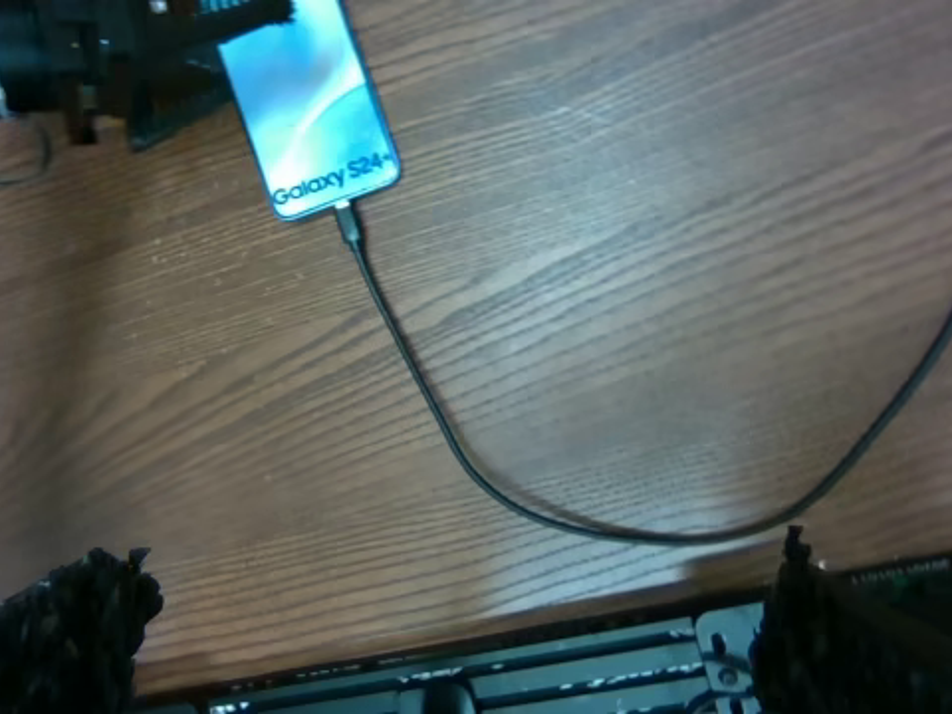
Prompt: How much reach is still needed along the approach axis to get level with the phone? Answer in centimeters.
Response: 31.2

Prompt: In the tool frame, what's the up/down move from the current aim to the phone? Answer in centimeters. Positive means down.
Response: -3.7

Prompt: Is the phone left or right of the robot hand?
Response: left

